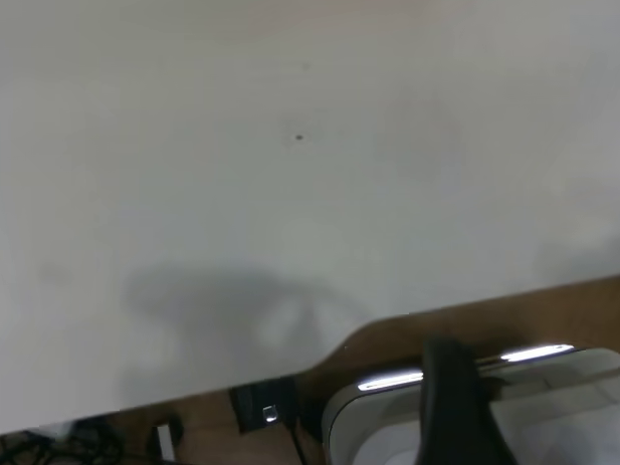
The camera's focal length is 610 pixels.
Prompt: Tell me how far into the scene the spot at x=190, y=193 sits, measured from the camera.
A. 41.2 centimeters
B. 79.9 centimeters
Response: A.

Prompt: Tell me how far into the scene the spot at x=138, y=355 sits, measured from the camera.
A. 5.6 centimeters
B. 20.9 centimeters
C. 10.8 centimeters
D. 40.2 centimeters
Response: D.

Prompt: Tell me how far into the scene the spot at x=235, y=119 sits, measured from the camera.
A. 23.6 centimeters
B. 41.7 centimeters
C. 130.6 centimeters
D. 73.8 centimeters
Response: B.

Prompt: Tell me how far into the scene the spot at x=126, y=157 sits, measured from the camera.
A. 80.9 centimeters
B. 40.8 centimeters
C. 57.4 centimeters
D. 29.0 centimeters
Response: B.

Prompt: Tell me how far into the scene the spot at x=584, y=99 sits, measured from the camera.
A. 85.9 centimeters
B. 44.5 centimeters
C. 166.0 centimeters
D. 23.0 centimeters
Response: B.

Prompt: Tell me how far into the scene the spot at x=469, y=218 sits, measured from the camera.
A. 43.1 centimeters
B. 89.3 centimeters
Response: A.

